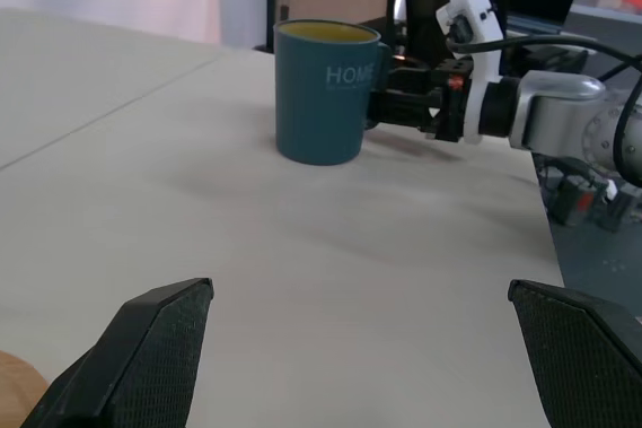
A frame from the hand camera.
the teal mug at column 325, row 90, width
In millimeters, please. 73 mm
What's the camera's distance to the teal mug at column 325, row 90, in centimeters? It's roughly 32.2 cm from the lens.
